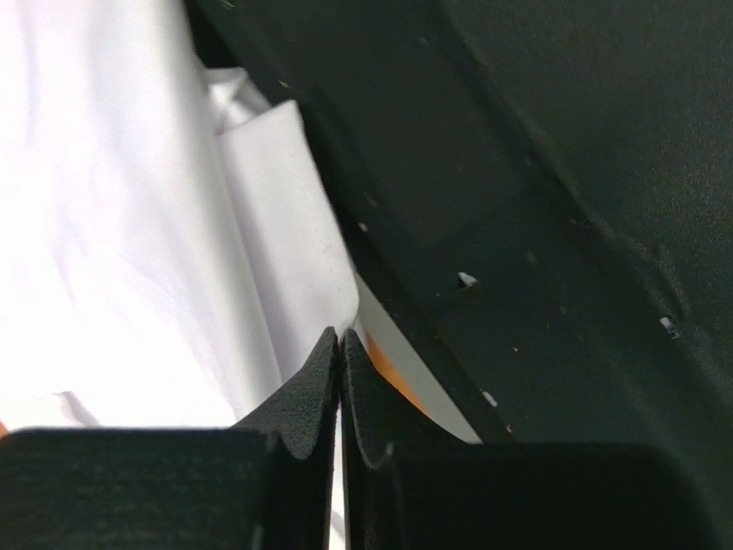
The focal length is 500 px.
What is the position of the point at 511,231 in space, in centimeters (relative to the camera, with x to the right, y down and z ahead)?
(4.1, -1.2, 14.4)

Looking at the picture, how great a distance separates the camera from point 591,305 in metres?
0.143

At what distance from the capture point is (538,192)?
0.136 meters

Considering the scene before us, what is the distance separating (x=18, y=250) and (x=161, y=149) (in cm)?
12.0

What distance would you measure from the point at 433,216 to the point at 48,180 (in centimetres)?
17.3

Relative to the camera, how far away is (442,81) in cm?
13.6

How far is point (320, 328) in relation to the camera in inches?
6.98

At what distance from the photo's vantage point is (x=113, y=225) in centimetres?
20.0

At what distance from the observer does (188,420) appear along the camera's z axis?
9.46 inches

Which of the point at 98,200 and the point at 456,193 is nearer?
the point at 456,193

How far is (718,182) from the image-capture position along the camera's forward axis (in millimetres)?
118

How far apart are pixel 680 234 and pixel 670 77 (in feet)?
0.123

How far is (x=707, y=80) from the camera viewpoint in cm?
11.2

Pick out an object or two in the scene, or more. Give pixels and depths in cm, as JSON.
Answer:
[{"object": "black base plate", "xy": [582, 218], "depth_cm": 13.4}]

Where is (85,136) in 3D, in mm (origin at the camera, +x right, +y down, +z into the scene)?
(-112, -55, 191)

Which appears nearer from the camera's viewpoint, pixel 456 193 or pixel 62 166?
pixel 456 193

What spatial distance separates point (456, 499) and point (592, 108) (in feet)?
0.387

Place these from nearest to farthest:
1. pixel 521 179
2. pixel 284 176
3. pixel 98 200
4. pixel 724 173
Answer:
pixel 724 173 → pixel 521 179 → pixel 284 176 → pixel 98 200
